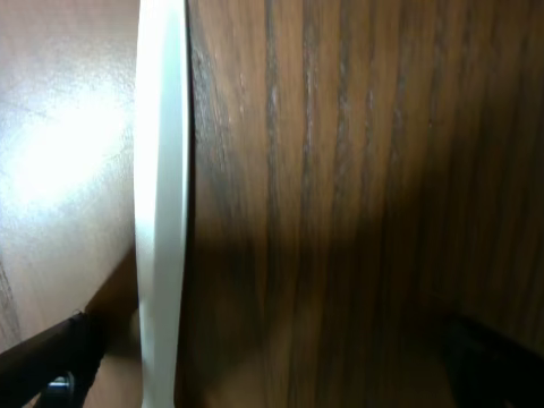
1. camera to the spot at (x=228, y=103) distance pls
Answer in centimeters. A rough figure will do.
7 cm or so.
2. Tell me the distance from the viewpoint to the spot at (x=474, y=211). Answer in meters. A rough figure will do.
Looks like 0.08 m.
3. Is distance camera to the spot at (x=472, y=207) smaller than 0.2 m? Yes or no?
yes
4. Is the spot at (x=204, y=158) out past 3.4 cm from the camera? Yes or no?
yes
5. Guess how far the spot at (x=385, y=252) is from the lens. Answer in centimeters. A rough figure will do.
Close to 8 cm.
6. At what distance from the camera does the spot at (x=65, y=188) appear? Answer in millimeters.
About 77 mm from the camera.
